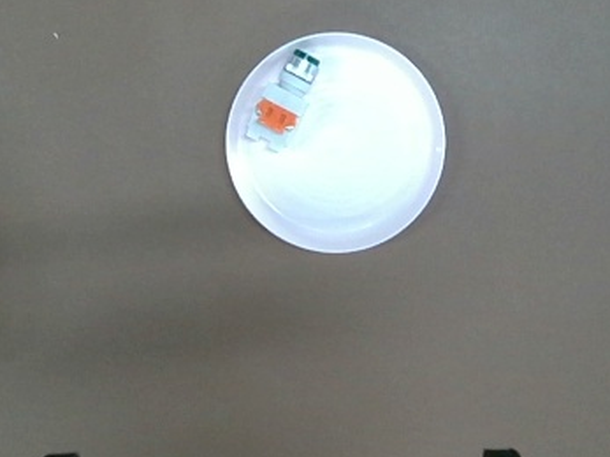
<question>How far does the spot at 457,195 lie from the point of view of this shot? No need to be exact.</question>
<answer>Depth: 0.59 meters.</answer>
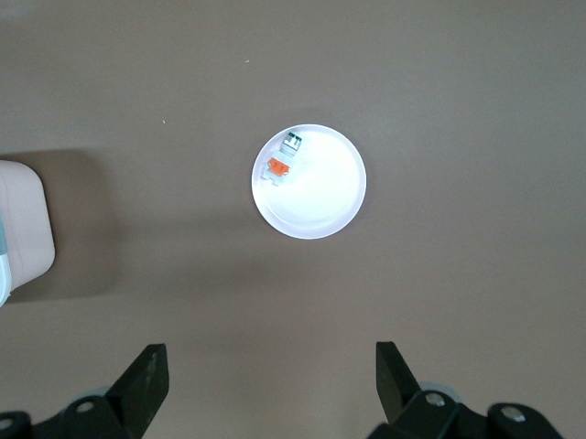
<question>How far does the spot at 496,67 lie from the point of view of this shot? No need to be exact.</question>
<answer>Depth: 0.55 meters.</answer>
